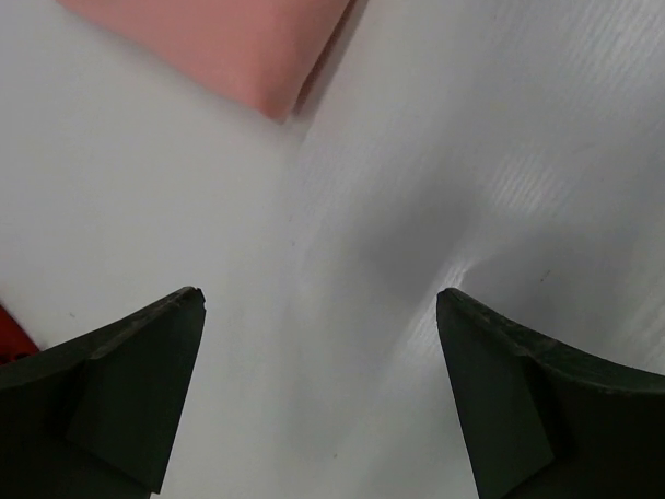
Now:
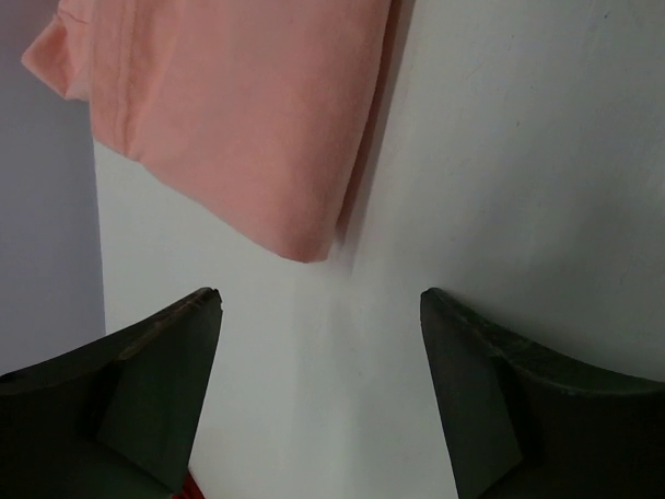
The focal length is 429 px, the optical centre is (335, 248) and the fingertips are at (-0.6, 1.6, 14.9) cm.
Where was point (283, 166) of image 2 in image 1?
[270, 11]
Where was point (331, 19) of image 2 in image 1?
out of view
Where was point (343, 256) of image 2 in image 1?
[295, 127]
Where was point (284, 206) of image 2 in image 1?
[262, 56]
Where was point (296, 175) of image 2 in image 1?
[282, 25]
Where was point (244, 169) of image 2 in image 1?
[217, 7]
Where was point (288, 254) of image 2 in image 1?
[258, 108]
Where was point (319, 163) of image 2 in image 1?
[309, 16]
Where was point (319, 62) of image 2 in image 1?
out of view
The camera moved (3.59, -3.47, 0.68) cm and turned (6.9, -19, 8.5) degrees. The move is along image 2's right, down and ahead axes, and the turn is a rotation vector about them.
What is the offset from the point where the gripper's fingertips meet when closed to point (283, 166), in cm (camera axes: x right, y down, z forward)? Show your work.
Same point in image 1: (270, 11)
Lens distortion: small
Without the rotation = (270, 11) rotated by (-6.9, 19, -8.5) degrees = (384, 77)
Shift in x = 384 - 283 = 101 px
Pixels from centre = 384 - 335 = 49 px
Depth = (focal length * move right - pixels from centre * move ahead) / shift = (429 * 3.59 - 49 * 0.68) / 101 = (1540.11 - 33.32) / 101 = 1506.79 / 101 = 14.9 cm
Right of the camera = (x - centre x) * depth / focal length = (283 - 335) * 14.9 / 429 = -1.8 cm
Down from the camera = (y - centre y) * depth / focal length = (166 - 248) * 14.9 / 429 = -2.8 cm
Offset = (right, down, depth) - fingertips = (-1.8, -2.8, 14.9) - (-0.6, 1.6, 14.9) = (-1.2, -4.4, 0.0) cm
Between the fingers? no
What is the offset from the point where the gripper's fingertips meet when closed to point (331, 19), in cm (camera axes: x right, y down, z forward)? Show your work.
Same point in image 1: out of view, so can't triangulate
Estimated depth: about 13.2 cm
Right of the camera = (x - centre x) * depth / focal length = (331 - 335) * 13.2 / 429 = -0.1 cm
Down from the camera = (y - centre y) * depth / focal length = (19 - 248) * 13.2 / 429 = -7.0 cm
Offset = (right, down, depth) - fingertips = (-0.1, -7.0, 13.2) - (-0.6, 1.6, 14.9) = (0.5, -8.6, -1.7) cm
Between the fingers? no
